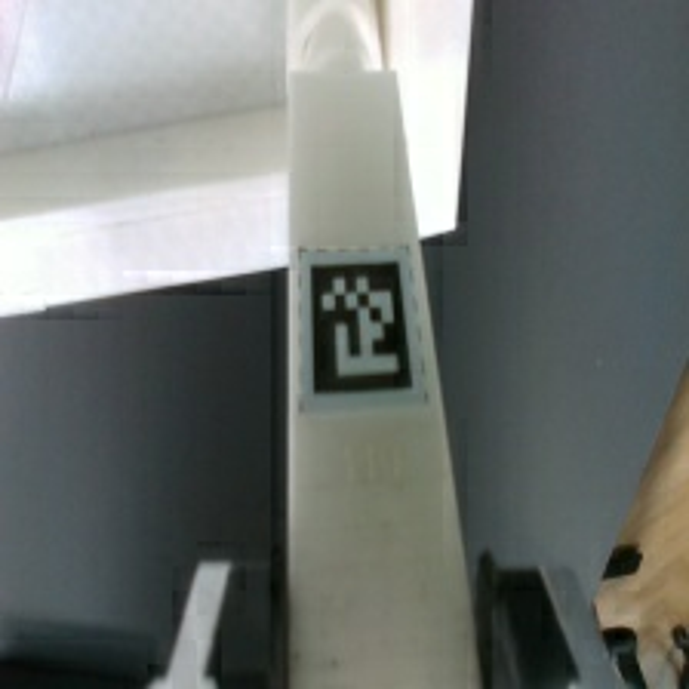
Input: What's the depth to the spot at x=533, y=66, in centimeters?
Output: The camera is 20.3 centimeters from the spot at x=533, y=66.
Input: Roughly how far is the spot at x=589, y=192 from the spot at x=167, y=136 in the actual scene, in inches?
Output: 7.6 inches
